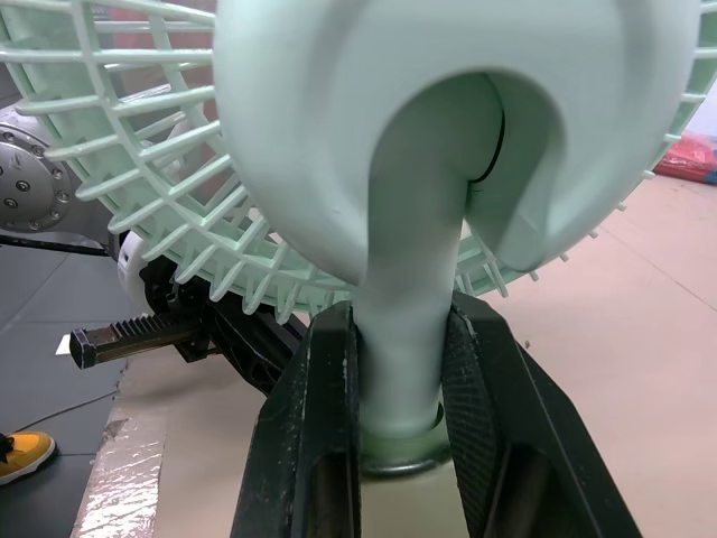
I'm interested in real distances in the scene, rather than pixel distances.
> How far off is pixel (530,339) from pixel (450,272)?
8.5 inches
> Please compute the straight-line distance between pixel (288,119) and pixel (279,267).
1.9 inches
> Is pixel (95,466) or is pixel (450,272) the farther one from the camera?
pixel (95,466)
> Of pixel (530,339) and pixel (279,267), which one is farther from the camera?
pixel (530,339)
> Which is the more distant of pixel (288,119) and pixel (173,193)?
pixel (173,193)
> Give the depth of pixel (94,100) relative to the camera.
2.8 inches
